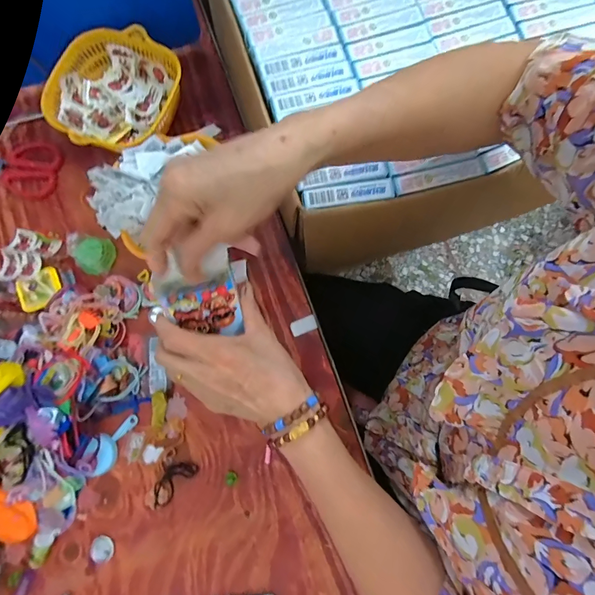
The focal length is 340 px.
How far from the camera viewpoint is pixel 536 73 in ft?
0.770

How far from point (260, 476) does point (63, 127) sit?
46.5 cm

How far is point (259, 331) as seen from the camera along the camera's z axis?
1.020 ft

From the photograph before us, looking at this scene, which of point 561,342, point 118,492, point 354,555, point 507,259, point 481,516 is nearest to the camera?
point 561,342

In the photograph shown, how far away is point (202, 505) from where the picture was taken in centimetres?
38.2

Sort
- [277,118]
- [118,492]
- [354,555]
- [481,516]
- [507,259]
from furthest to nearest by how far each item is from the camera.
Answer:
1. [507,259]
2. [118,492]
3. [277,118]
4. [354,555]
5. [481,516]

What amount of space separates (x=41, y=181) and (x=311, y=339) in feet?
1.338

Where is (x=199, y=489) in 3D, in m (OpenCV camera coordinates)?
(-0.110, 0.215, 0.385)

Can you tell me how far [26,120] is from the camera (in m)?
0.463

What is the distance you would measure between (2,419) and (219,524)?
0.853 ft

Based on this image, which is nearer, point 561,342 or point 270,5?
point 561,342

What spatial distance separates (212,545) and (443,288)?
3.081 feet

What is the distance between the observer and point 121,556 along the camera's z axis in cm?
37.1

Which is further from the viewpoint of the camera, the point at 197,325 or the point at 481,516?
the point at 197,325

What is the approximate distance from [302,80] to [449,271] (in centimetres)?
87.8

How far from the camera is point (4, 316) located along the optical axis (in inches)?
16.31

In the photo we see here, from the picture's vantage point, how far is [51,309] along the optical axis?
39.3cm

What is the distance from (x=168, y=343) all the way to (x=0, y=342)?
0.915ft

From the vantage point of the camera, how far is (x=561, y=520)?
185mm

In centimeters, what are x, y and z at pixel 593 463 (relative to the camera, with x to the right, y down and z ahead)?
(16.1, 9.0, 18.7)

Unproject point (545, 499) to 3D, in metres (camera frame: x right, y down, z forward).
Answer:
(0.145, 0.117, 0.200)

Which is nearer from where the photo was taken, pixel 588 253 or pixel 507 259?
pixel 588 253

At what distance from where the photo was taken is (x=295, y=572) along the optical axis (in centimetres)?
36.6
